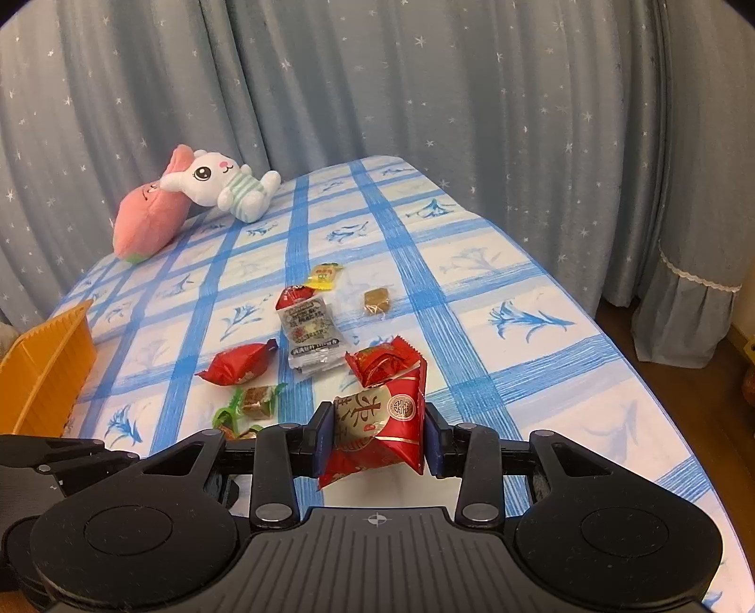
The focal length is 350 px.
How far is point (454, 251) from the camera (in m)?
0.350
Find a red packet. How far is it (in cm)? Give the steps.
Location: (234, 367)
Endpoints: (233, 348), (244, 382)
Apparent span = sqrt((244 - 233)**2 + (382 - 348)**2) = 36 px
Actual span ~ 2.7 cm
Depth = focal length * actual span / apparent span = 350 * 2.7 / 36 = 26.3 cm
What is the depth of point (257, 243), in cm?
47.2
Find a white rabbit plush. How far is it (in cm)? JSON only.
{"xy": [213, 179], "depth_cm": 48.6}
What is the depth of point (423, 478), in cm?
18.0
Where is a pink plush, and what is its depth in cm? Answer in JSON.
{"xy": [150, 213], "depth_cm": 50.8}
